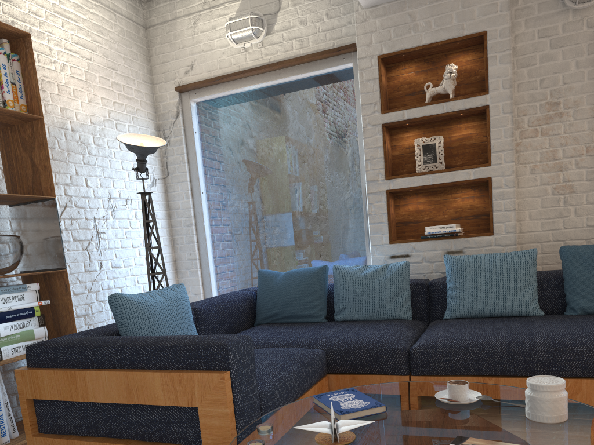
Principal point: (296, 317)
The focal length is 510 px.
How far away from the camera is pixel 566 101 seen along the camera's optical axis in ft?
10.4

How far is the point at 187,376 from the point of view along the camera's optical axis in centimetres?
181

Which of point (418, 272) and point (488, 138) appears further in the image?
point (418, 272)

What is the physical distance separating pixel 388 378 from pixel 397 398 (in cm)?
93

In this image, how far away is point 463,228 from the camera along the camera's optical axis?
3518mm

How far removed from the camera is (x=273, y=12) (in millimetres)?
3768

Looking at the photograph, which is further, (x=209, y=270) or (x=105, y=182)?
(x=209, y=270)

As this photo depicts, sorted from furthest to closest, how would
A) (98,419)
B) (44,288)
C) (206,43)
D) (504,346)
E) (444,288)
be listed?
(206,43) → (444,288) → (44,288) → (504,346) → (98,419)

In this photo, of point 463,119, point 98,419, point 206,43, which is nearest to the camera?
point 98,419

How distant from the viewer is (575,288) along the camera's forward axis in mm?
2789

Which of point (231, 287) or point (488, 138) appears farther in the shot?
point (231, 287)

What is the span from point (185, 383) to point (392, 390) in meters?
0.74

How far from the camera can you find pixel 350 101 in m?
3.76

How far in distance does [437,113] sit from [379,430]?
2.58 m

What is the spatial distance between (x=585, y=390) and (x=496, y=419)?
1.12 meters

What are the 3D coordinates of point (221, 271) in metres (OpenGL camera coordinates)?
(-0.66, 0.40, -4.42)

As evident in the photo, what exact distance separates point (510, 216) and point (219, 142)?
238cm

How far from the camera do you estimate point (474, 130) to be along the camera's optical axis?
3.39 meters

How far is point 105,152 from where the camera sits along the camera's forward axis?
12.2ft

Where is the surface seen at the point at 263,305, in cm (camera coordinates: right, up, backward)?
(-24, 8, -352)

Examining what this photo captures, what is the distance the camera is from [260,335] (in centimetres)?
307

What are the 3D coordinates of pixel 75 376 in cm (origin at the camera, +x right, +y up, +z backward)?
(-89, -24, -202)

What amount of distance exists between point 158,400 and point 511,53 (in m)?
2.91
